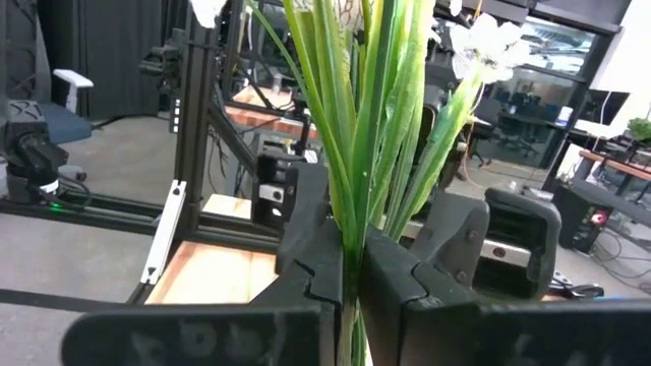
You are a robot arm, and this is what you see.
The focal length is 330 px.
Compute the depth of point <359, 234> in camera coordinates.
Approximately 9.1cm
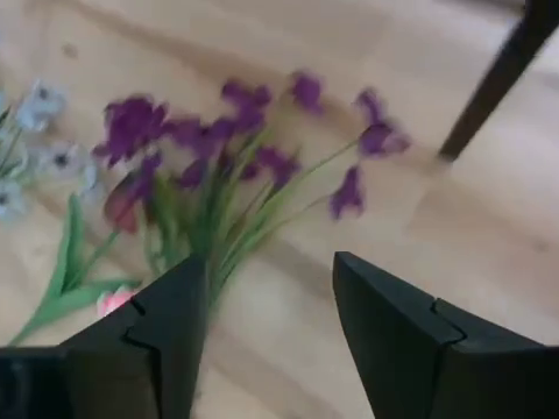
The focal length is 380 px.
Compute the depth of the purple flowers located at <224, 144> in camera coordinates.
Approximately 26.2cm
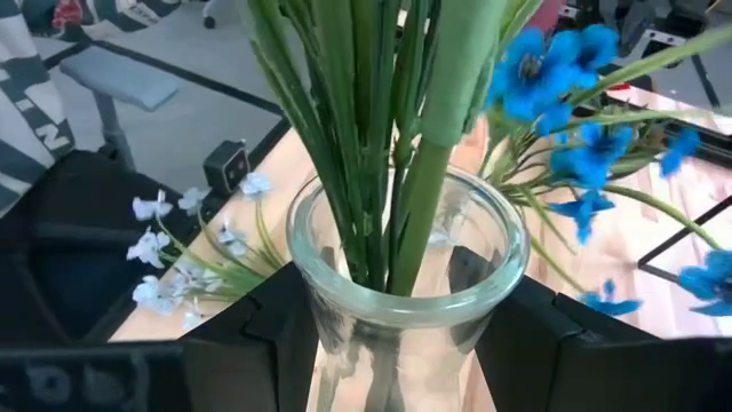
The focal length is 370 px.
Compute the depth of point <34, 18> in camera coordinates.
Approximately 66.4cm
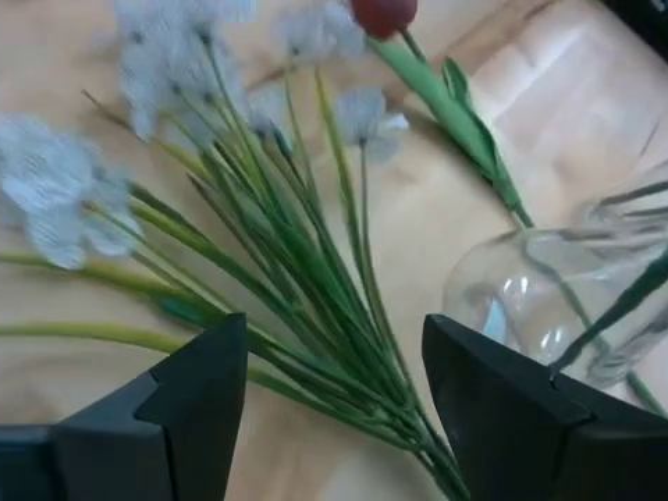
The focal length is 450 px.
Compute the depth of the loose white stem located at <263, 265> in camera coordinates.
Approximately 17.7cm
